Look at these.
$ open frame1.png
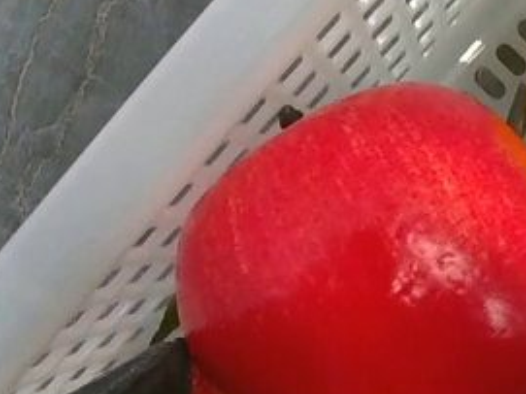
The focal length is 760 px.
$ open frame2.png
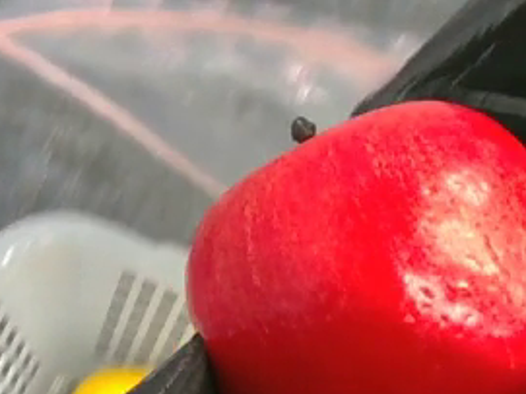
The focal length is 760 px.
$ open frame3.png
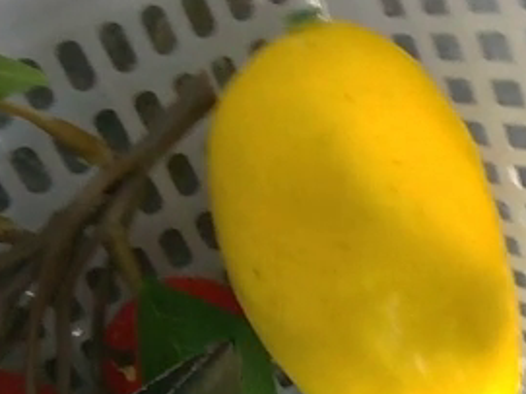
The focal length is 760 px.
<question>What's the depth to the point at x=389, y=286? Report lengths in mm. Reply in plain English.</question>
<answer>The distance between the lens and the point at x=389, y=286 is 128 mm.</answer>
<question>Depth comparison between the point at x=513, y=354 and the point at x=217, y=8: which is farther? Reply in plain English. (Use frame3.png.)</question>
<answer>Between the point at x=513, y=354 and the point at x=217, y=8, the one lying at greater depth is the point at x=217, y=8.</answer>
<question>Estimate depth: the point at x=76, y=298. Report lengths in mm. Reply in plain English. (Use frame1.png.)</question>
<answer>The point at x=76, y=298 is at a depth of 145 mm.</answer>
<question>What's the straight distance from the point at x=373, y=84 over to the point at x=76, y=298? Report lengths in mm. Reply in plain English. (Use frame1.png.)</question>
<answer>As the crow flies, the point at x=373, y=84 to the point at x=76, y=298 is 89 mm.</answer>
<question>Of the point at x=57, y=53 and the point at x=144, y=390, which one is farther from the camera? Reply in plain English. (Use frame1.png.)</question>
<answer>In terms of distance to the camera, between the point at x=144, y=390 and the point at x=57, y=53 the larger belongs to the point at x=57, y=53.</answer>
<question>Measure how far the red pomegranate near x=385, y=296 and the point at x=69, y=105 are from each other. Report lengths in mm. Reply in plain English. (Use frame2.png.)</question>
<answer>The real-world distance between the red pomegranate near x=385, y=296 and the point at x=69, y=105 is approximately 413 mm.</answer>
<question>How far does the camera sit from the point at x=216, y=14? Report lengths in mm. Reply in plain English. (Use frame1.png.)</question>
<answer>The camera sees the point at x=216, y=14 at a depth of 127 mm.</answer>
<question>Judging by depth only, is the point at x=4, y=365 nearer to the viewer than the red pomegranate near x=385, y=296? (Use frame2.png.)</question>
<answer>No</answer>
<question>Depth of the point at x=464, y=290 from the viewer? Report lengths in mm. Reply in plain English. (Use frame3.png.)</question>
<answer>The camera is separated from the point at x=464, y=290 by 134 mm.</answer>
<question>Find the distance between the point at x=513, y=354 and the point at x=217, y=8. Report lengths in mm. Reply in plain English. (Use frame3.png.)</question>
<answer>As the crow flies, the point at x=513, y=354 to the point at x=217, y=8 is 100 mm.</answer>
